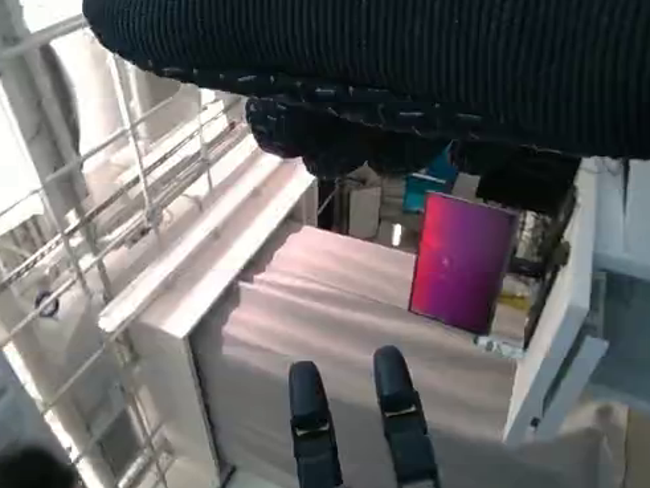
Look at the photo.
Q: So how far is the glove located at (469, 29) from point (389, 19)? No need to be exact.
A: Approx. 1 cm.
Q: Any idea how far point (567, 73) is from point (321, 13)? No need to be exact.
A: Approx. 3 cm.
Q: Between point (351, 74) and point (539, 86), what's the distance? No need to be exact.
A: Approx. 2 cm.
